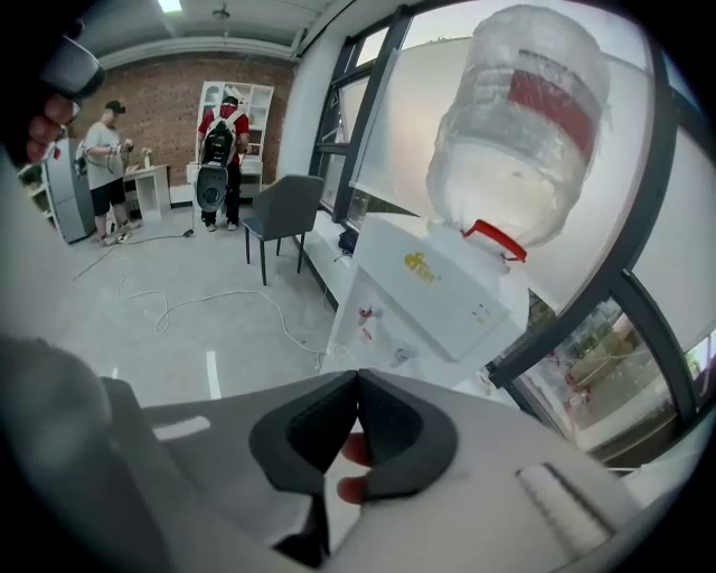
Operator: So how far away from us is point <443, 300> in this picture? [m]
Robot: 0.198 metres
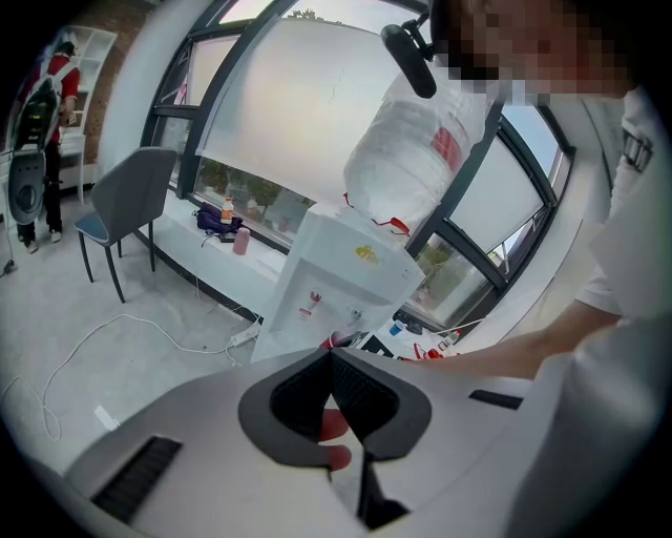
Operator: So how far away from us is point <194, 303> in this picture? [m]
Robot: 0.771 metres
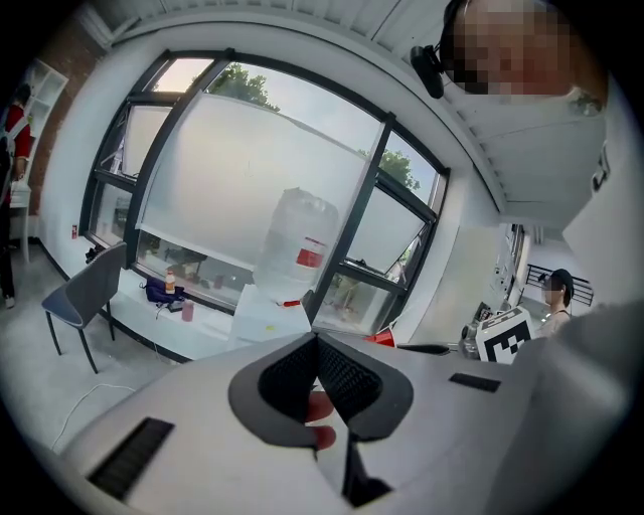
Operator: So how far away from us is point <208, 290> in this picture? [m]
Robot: 1.057 metres
